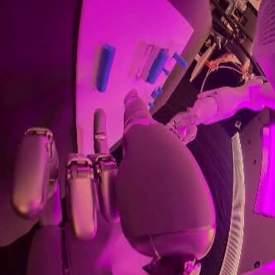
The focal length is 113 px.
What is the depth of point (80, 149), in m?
0.23
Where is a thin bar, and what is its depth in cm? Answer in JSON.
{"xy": [105, 68], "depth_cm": 12.0}
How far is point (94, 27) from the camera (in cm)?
8.6
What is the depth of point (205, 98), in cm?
38.0
